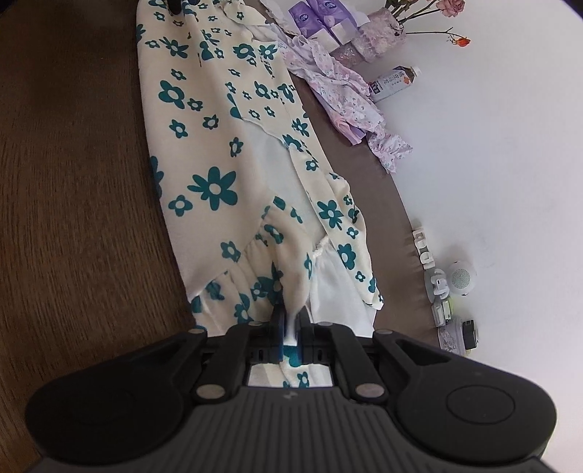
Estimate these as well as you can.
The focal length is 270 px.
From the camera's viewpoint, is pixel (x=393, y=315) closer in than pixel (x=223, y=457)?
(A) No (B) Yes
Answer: (A) No
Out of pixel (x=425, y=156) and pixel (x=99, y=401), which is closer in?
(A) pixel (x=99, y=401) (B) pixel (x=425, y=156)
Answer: (A) pixel (x=99, y=401)
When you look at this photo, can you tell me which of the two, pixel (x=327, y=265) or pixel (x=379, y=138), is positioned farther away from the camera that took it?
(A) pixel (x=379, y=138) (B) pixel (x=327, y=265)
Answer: (A) pixel (x=379, y=138)
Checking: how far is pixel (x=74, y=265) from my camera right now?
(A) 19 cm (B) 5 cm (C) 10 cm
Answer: (C) 10 cm
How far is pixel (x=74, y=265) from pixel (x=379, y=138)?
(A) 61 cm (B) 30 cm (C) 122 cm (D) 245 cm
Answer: (A) 61 cm
